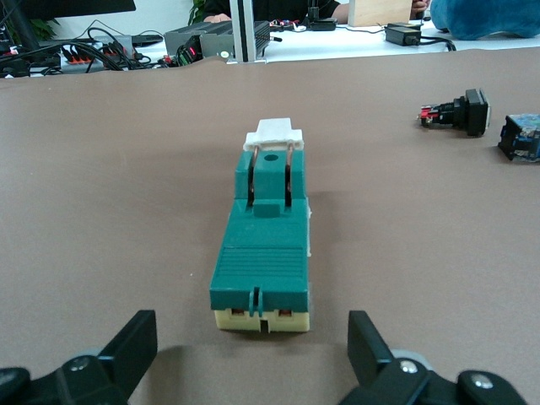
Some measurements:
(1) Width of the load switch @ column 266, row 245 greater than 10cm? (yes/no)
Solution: No.
